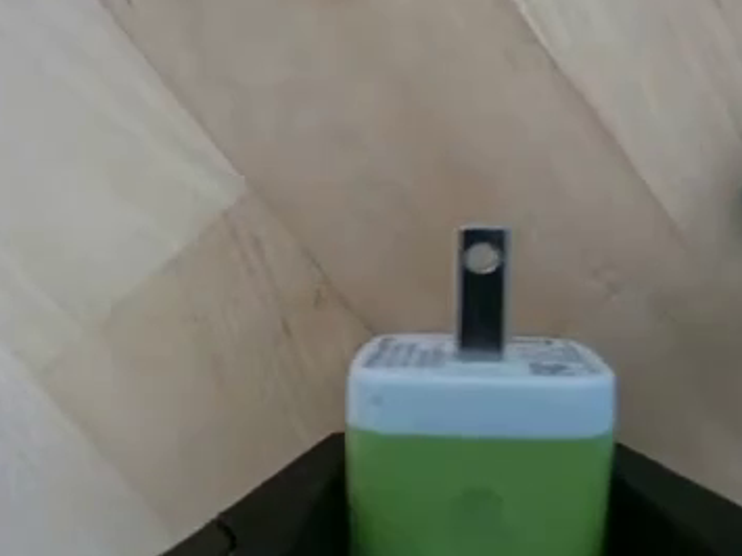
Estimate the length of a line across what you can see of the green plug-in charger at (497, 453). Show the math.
Real span ≈ 3.2 cm
Edge pixels: (348, 453), (611, 453)
Span in pixels = 611 − 348 = 263 px
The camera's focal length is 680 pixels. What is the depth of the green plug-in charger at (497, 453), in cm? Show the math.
Depth = focal length × real span ÷ span in pixels = 680 × 3.2 ÷ 263 = 8.3 cm
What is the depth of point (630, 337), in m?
0.106
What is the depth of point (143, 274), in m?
0.106
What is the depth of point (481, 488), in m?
0.081
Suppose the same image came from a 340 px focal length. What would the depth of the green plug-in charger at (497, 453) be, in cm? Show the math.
Depth = focal length × real span ÷ span in pixels = 340 × 3.2 ÷ 263 = 4.1 cm
